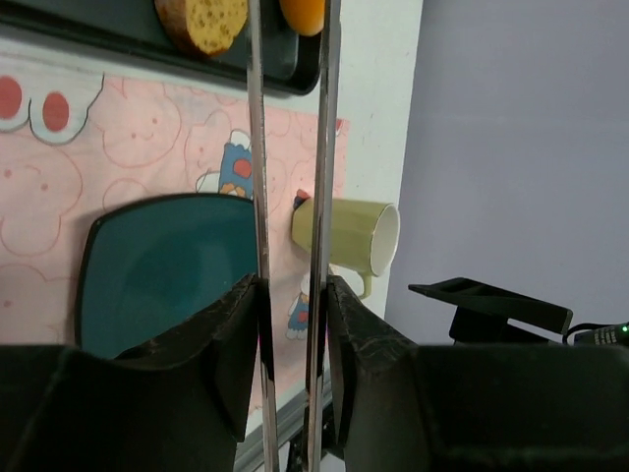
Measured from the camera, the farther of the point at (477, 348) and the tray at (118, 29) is the tray at (118, 29).
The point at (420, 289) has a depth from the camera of 344mm.
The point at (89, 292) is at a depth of 250mm.
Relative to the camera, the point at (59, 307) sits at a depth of 252mm.
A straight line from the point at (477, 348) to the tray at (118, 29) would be 297mm long.
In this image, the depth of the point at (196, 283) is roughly 329mm.
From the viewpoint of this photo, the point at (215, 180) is 349mm away.
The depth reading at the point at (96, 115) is 251mm.
